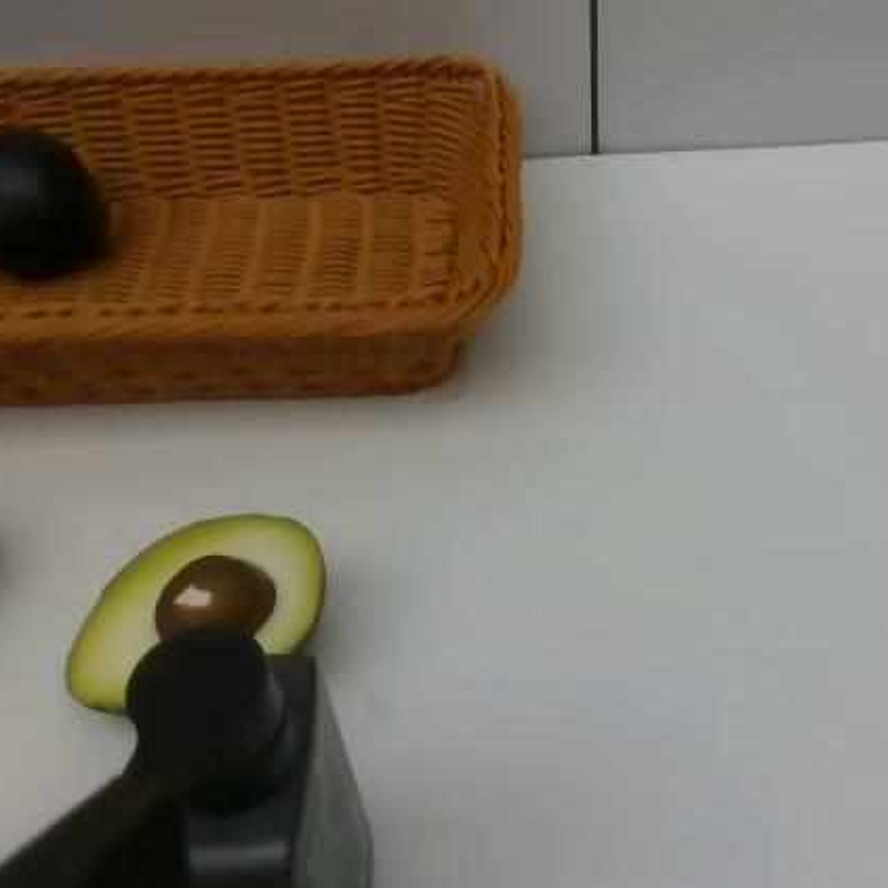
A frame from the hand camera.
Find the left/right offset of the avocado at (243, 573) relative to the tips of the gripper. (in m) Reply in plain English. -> The off-center distance of the avocado at (243, 573) from the gripper centerline is 0.115m to the left.
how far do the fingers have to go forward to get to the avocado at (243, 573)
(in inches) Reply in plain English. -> Measured along the approach axis, the fingertips are short of the avocado at (243, 573) by 11.4in.
